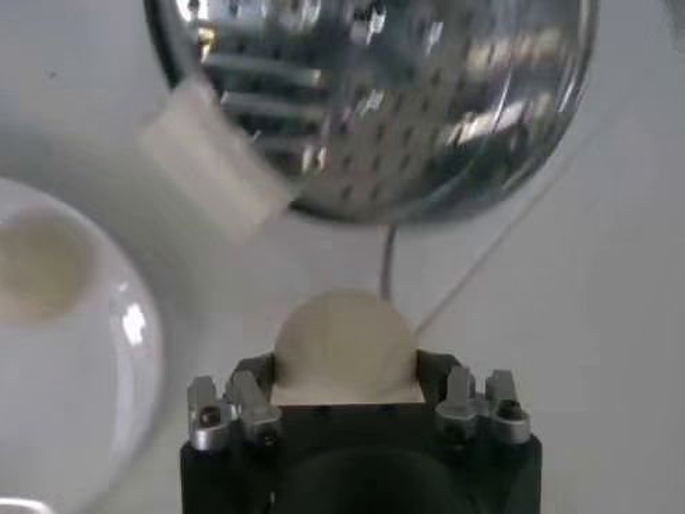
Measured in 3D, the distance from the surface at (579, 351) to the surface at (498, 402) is 51.0cm.
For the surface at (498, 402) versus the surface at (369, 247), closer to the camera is the surface at (498, 402).
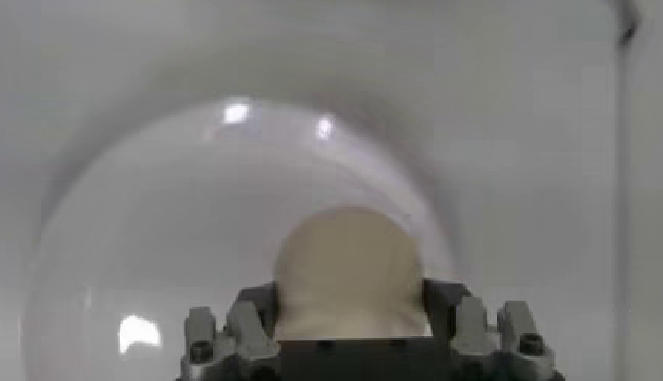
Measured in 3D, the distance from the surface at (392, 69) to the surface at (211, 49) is 14.8cm.
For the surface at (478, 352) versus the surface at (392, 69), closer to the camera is the surface at (478, 352).
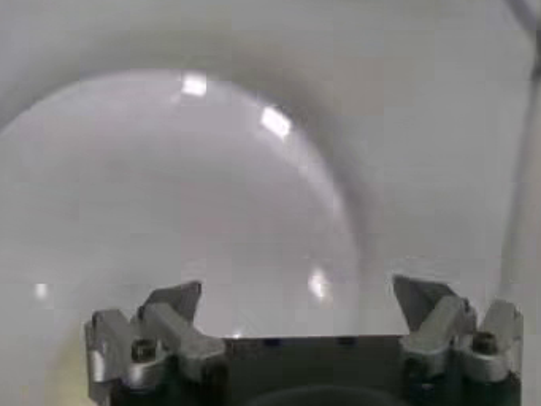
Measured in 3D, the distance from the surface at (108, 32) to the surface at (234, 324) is 25.4cm.
